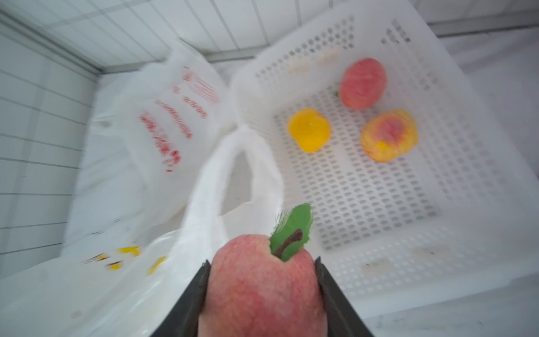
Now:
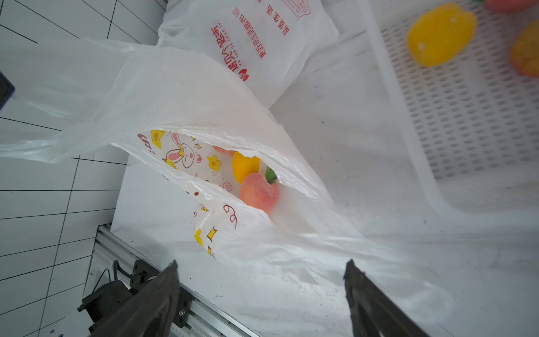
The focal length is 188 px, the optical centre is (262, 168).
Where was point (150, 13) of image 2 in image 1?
[84, 92]
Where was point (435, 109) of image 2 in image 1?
[320, 186]
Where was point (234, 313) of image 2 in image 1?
out of view
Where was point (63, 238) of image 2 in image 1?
out of view
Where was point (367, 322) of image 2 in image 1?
on the gripper
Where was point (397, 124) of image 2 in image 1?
[294, 200]
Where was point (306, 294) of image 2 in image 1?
out of view
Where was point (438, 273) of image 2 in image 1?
out of view
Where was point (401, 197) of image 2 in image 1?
hidden
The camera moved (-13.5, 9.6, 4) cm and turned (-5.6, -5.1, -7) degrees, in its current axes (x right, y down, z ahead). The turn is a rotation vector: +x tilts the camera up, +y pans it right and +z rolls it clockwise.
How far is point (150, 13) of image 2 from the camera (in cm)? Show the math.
In image 1: (84, 92)
Lens distortion: small, but non-square pixels can throw off triangulation
Depth by eye ≈ 58.9 cm
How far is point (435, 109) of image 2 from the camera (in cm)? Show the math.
In image 1: (320, 186)
Lens distortion: small
Without the rotation = (320, 186) rotated by (5.6, 5.1, 7) degrees = (337, 176)
Parallax in x = 337 - 435 = -98 px
Pixels from centre = 337 - 262 = 75 px
Depth = (focal length * move right - pixels from centre * move ahead) / parallax = (188 * (-13.5) - 75 * 4) / (-98) = (-2538 - 300) / (-98) = -2838 / (-98) = 29.0 cm
